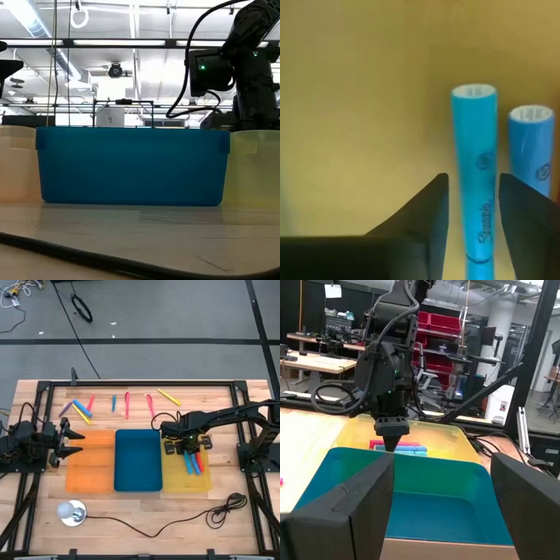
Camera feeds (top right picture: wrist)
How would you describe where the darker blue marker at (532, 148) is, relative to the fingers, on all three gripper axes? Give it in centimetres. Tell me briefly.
It's 2.3 cm right, 1.8 cm up and 0.1 cm back.
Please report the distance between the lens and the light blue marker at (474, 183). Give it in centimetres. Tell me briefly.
10.7 cm from the camera.
